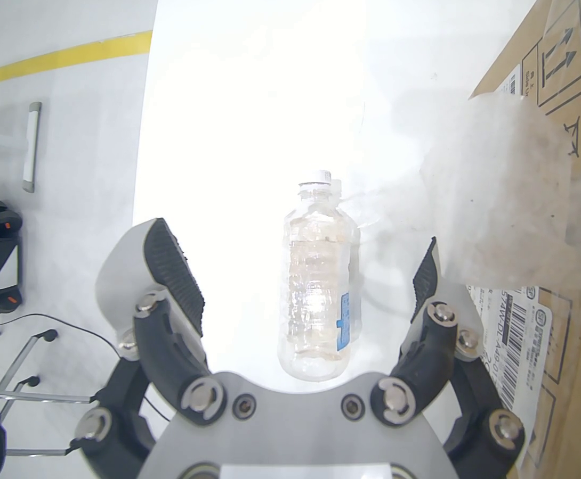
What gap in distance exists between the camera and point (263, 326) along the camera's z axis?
0.949 ft

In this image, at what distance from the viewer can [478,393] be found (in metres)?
0.07

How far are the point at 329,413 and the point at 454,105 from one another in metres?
0.27

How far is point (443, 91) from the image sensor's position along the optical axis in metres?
0.22

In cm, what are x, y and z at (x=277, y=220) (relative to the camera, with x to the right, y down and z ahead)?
(-1.4, -2.0, 27.5)

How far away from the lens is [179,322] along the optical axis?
86mm

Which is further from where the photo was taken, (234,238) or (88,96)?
(88,96)

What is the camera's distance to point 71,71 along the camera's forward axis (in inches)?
44.95

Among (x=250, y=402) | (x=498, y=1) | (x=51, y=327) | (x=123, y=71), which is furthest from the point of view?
(x=51, y=327)

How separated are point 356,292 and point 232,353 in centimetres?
16.4

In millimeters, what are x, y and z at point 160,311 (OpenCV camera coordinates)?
(-42, 23, 83)

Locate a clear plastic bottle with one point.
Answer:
(316, 285)

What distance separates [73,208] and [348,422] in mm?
1527

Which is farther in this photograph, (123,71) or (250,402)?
(123,71)

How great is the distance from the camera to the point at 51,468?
1387 mm

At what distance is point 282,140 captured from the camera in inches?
10.52

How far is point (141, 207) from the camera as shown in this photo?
0.33 meters

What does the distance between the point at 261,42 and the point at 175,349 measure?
1.032 feet
